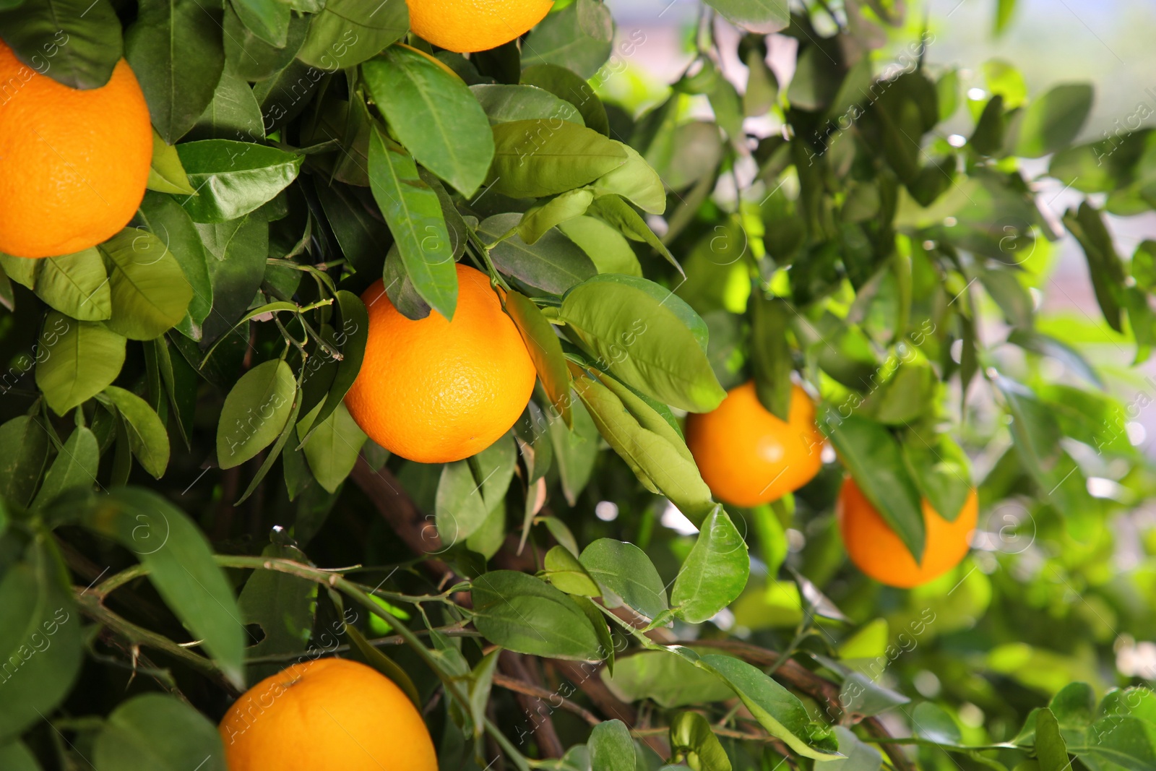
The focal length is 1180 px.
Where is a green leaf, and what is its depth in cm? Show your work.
Pixel: (176, 569)
Edges: (113, 490), (243, 682)
Apparent size = √((243 - 113)² + (682 - 490)²) = 232 px
Real size ≈ 6.6 cm
Depth = focal length · real size / apparent size = 1180 · 6.6 / 232 = 33.6 cm
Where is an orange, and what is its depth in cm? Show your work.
Pixel: (441, 376)
Edges: (362, 429), (512, 325)
Apparent size = √((512 - 362)² + (429 - 325)²) = 183 px
Real size ≈ 7.3 cm
Depth = focal length · real size / apparent size = 1180 · 7.3 / 183 = 47.1 cm
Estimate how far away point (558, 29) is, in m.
0.571
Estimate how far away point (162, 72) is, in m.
0.409
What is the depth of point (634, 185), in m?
0.451
